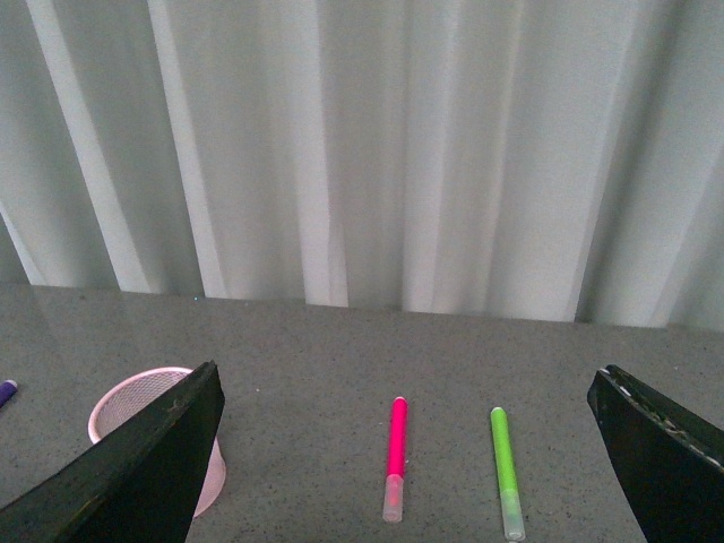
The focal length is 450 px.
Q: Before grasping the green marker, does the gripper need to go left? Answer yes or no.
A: no
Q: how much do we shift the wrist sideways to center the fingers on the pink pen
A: right 2.7 cm
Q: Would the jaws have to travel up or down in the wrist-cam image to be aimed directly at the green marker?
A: down
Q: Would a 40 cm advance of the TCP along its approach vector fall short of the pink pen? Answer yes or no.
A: no
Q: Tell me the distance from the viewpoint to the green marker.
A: 42.4 cm
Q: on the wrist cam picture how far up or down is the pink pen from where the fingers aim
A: down 27.8 cm
